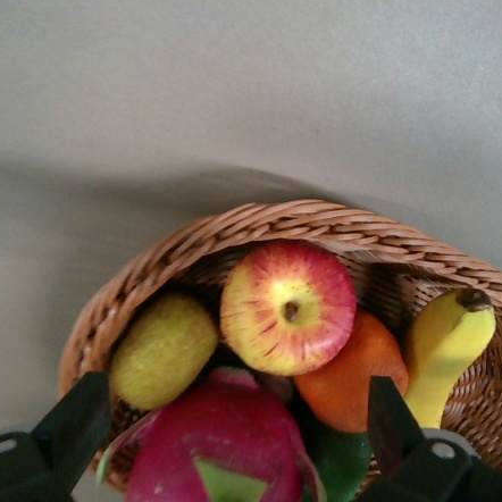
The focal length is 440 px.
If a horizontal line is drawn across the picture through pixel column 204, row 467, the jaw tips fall above it.
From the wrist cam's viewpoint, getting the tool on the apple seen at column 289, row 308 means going up.
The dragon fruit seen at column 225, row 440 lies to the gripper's left.
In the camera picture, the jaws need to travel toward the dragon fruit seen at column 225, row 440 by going down.
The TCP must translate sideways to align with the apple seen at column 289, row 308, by 2.1 centimetres right.
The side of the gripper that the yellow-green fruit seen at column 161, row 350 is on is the left.
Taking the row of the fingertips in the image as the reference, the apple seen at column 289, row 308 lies above it.
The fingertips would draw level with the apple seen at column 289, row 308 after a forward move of 5.2 centimetres.
